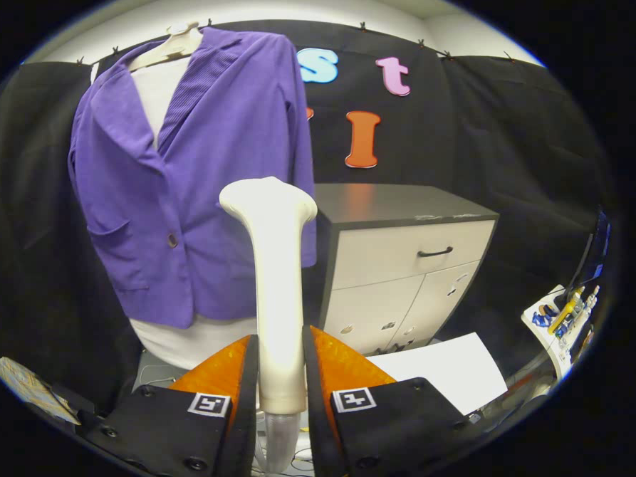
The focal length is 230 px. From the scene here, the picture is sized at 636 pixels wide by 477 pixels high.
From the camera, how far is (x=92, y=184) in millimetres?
255

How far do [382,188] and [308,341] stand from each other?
2.197 feet

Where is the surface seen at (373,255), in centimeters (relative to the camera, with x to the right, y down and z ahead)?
(11.8, 4.1, 48.2)

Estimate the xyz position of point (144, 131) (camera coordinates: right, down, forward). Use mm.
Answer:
(-263, -199, 252)

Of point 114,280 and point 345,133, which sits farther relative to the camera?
point 345,133

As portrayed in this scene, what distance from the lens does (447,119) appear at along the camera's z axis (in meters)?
1.038

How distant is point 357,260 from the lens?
0.472 meters

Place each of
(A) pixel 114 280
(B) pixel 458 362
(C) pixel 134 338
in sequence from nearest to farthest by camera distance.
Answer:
(A) pixel 114 280, (B) pixel 458 362, (C) pixel 134 338

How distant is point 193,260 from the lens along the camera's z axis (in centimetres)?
34.2

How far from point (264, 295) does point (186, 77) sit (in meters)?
0.382

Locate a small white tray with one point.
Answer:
(560, 354)

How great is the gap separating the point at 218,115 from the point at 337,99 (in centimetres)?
84.2

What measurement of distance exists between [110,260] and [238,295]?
0.267 metres

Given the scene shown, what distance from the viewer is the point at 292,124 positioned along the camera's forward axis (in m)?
0.338

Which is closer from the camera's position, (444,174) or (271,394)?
(271,394)

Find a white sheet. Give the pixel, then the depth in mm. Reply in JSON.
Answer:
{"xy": [446, 371], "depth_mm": 572}

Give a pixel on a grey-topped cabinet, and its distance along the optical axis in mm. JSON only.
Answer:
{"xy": [404, 211], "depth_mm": 513}

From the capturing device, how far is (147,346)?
16.16 inches

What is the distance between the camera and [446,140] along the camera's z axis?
3.605ft

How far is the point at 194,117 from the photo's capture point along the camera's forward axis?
0.268 m
